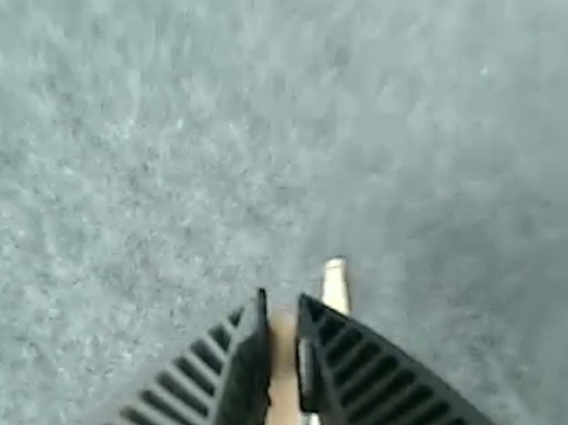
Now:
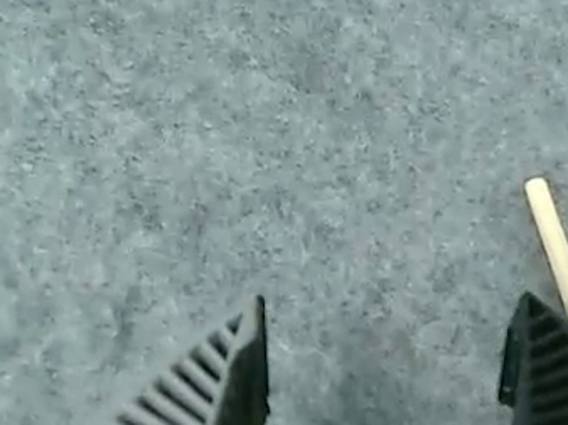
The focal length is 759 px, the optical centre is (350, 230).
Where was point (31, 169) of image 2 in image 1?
out of view
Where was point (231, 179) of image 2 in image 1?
out of view
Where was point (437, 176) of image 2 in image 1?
out of view
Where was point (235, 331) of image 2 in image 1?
on the gripper
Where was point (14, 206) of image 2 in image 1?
out of view
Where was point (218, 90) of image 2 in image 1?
out of view
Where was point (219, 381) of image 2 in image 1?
on the gripper
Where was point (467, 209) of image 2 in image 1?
out of view
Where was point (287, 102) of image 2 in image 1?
out of view
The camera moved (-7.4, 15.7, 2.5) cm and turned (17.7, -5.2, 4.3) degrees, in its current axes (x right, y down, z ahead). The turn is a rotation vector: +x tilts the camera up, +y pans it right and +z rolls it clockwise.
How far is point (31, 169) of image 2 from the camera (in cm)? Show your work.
Match in image 1: out of view, so can't triangulate
Estimated depth: about 18.2 cm
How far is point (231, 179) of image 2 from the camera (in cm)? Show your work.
Match in image 1: out of view, so can't triangulate
Estimated depth: about 18.9 cm
